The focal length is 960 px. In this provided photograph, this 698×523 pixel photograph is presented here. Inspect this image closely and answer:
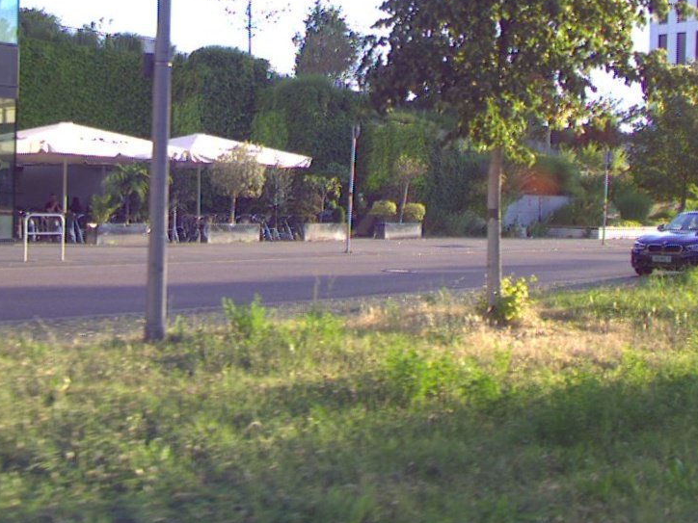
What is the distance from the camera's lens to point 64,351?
7131 mm

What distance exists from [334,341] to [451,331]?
62.4 inches

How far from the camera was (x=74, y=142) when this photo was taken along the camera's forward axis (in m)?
23.2

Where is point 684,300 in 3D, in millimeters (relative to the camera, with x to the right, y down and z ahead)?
(4035, 428, 12840)

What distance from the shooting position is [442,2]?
1009 cm

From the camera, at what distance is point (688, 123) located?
47.9 meters

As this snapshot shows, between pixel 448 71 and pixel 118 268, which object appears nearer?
pixel 448 71

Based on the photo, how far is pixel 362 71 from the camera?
9.34 metres

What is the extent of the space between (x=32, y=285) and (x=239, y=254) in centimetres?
764

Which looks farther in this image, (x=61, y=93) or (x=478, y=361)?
(x=61, y=93)

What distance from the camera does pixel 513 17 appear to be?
1023 centimetres

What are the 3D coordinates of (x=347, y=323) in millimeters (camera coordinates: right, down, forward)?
(-48, 581, 9686)

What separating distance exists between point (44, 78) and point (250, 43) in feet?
33.6

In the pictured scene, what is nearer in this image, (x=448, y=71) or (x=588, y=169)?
(x=448, y=71)

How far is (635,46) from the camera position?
10843 mm

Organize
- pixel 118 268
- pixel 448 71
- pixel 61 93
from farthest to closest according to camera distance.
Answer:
pixel 61 93 > pixel 118 268 > pixel 448 71

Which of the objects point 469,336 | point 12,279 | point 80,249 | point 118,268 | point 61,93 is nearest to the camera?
point 469,336

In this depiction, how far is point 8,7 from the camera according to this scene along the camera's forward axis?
3610 centimetres

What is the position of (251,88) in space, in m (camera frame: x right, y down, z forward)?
(-4.05, -6.85, 39.01)

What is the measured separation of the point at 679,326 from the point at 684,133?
126 feet

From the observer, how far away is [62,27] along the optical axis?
35.2 m

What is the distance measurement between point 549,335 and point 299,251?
13099 mm

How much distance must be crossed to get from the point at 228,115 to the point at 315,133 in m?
3.62
